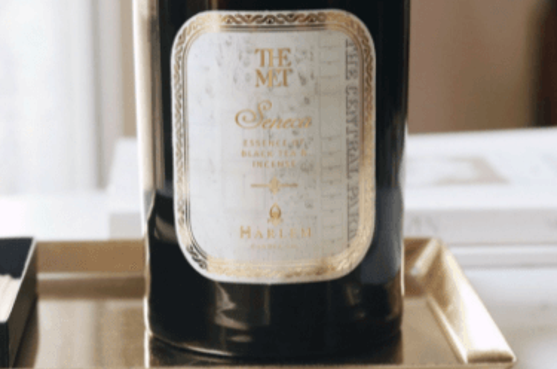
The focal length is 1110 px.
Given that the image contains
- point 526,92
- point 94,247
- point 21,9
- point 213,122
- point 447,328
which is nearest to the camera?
point 213,122

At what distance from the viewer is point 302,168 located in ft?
1.29

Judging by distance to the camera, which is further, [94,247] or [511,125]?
[511,125]

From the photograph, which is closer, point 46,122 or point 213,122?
point 213,122

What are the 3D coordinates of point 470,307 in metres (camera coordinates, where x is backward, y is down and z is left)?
(-0.45, 0.05, -0.08)

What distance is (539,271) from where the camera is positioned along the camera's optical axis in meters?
0.60

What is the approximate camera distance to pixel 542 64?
185 cm

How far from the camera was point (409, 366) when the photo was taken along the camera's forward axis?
379mm

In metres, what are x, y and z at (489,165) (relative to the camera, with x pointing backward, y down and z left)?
(-0.73, -0.01, -0.14)

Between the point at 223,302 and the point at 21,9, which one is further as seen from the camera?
the point at 21,9

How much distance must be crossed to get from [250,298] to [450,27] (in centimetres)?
144

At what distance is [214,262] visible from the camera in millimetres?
398

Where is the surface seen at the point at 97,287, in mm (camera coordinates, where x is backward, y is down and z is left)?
(-536, 50, 88)

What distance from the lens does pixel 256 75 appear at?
0.38 m

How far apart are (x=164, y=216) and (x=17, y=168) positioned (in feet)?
3.26

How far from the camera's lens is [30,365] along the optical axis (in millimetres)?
428

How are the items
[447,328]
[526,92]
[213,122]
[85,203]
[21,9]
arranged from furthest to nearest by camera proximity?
[526,92] → [21,9] → [85,203] → [447,328] → [213,122]

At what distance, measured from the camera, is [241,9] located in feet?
1.24

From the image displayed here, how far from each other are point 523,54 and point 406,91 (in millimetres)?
1519

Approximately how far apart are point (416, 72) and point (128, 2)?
1.76 feet

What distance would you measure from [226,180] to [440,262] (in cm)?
17

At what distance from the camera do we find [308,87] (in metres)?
0.39

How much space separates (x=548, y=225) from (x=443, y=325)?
0.51 feet
